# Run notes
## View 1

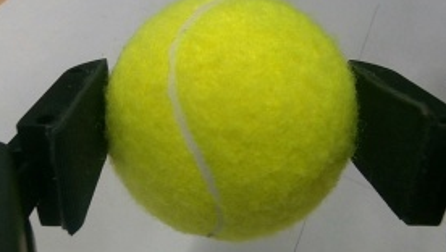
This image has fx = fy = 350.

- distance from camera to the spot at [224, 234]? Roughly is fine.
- about 4 inches
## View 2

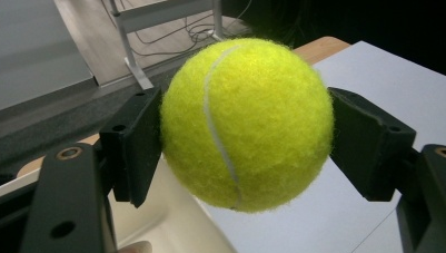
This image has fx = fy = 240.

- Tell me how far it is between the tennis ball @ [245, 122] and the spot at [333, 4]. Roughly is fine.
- about 62 inches
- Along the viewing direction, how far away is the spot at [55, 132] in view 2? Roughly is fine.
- about 54 inches
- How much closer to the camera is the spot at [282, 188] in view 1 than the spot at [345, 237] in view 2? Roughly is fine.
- 8 inches
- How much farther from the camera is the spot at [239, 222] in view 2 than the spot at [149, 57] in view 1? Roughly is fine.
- 9 inches
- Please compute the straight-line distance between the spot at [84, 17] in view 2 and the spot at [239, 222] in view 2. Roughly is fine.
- about 118 inches
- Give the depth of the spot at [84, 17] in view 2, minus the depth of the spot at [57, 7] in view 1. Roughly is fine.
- 89 inches
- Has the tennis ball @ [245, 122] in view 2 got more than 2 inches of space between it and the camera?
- yes
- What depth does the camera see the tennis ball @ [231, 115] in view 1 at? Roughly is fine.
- about 3 inches
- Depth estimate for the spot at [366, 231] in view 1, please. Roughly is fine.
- about 9 inches
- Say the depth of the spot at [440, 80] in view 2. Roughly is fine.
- about 20 inches
